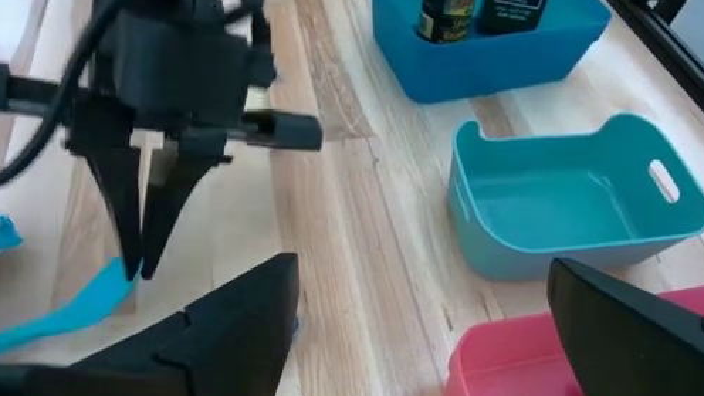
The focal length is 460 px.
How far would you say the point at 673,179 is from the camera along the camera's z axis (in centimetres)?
29.5

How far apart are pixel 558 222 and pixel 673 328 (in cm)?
27.9

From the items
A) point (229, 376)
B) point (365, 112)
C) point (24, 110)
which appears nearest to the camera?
point (229, 376)

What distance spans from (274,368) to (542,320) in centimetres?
16.9

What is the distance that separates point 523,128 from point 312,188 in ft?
0.615

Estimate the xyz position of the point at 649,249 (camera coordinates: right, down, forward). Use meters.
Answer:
(0.178, 0.031, 0.262)

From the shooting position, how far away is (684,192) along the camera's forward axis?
0.286 metres

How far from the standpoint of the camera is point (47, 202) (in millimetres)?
314

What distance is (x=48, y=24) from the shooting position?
41.7cm

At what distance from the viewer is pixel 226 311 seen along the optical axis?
7.6 cm

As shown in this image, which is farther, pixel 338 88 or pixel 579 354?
pixel 338 88

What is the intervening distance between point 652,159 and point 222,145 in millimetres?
286

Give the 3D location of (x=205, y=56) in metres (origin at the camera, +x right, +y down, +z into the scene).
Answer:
(-0.057, -0.056, 0.184)

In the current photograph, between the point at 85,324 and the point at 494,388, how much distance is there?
234 millimetres

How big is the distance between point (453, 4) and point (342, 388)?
1.007ft

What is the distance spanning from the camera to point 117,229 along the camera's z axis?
236 millimetres

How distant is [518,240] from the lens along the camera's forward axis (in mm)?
316

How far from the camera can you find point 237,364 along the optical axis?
0.075 metres

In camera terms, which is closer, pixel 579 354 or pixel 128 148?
pixel 579 354

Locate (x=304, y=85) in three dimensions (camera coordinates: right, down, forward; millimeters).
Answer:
(-40, -95, 394)

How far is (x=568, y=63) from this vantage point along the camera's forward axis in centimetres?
39.9

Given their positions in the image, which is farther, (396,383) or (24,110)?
(396,383)

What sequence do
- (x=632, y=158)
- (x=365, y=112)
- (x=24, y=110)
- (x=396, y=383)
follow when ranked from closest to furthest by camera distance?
(x=24, y=110)
(x=396, y=383)
(x=632, y=158)
(x=365, y=112)
